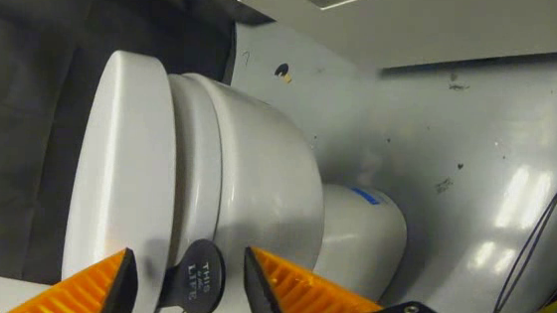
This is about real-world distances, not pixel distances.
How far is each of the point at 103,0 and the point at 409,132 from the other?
41.60 inches

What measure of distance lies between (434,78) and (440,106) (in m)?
0.06

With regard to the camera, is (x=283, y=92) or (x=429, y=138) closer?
(x=429, y=138)

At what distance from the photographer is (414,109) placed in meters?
0.54

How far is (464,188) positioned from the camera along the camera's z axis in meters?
0.45

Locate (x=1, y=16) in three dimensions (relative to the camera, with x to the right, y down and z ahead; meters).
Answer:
(-0.901, -0.526, 0.693)

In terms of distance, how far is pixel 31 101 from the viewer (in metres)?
0.79

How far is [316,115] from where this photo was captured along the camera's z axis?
725mm

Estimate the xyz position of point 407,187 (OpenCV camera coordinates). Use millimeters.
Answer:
(222, 64, 528)

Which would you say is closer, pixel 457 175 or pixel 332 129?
pixel 457 175

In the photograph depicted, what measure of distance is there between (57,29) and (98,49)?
174 millimetres

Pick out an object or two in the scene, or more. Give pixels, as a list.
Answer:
- seat (199, 144)
- toilet lid (124, 164)

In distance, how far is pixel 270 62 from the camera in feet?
2.94

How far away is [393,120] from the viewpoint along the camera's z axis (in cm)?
57.4

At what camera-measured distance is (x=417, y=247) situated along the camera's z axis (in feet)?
1.59

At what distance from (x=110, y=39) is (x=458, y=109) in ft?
3.37

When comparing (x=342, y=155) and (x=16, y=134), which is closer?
(x=342, y=155)

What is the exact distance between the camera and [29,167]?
809mm
